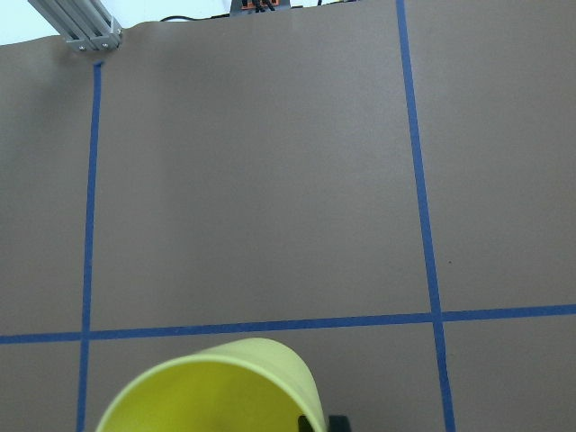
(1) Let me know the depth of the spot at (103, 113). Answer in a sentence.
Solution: Its depth is about 0.540 metres.
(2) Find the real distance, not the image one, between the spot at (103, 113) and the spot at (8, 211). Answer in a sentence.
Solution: I get 0.170 metres.
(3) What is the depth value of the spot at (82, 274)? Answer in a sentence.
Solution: It's 0.492 metres away.
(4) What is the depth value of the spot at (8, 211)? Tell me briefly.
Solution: Roughly 0.522 metres.
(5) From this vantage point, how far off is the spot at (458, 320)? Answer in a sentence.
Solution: The spot at (458, 320) sits about 0.438 metres away.
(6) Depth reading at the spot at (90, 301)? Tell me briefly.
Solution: Maybe 0.484 metres.
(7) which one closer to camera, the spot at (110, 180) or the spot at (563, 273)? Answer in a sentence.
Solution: The spot at (563, 273) is nearer the lens.
